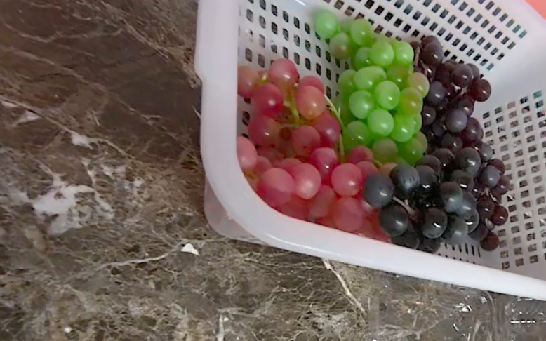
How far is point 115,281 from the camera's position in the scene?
26.7cm

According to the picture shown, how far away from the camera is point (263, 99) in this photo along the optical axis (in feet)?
1.06

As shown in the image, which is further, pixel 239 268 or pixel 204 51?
pixel 239 268

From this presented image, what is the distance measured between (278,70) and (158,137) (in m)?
0.09

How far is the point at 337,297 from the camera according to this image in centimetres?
32.5

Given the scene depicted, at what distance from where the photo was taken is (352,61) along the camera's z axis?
1.265ft

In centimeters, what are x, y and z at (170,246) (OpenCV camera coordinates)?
(-5.4, 4.1, 28.7)

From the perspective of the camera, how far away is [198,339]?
0.27m

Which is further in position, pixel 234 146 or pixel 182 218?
pixel 182 218

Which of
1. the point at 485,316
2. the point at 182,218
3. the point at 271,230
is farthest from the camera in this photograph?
the point at 485,316

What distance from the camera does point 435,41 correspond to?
1.348ft

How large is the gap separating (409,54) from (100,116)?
0.21 metres

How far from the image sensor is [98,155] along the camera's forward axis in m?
0.29

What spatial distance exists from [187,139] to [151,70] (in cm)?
4.3

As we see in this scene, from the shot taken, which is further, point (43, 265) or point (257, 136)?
point (257, 136)

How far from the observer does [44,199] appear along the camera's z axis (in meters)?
0.27

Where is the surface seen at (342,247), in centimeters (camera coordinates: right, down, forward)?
(3.3, 3.4, 22.2)

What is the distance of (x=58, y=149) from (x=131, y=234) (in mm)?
51

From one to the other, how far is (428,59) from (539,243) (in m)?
0.18

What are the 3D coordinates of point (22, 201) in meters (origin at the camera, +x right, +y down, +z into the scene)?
(-0.112, 0.017, 0.265)

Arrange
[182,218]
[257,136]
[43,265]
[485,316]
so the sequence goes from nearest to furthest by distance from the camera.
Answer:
[43,265] < [182,218] < [257,136] < [485,316]

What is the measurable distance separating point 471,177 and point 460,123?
0.173 feet

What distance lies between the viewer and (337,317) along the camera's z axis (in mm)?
319
